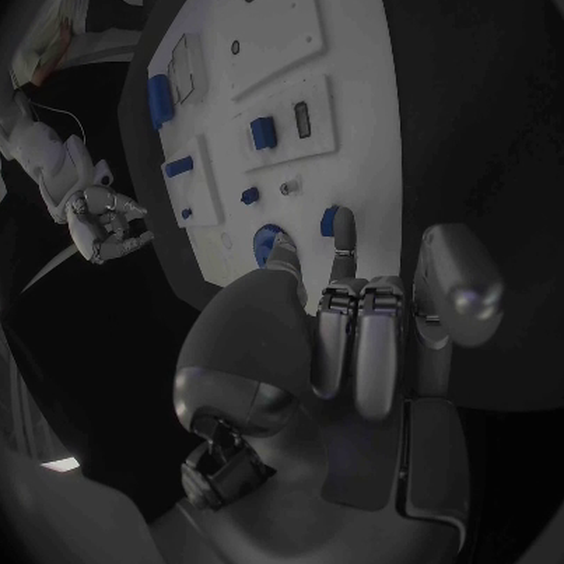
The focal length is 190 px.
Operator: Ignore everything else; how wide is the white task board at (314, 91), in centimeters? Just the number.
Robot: 5.3
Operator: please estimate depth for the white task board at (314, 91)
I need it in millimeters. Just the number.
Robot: 129
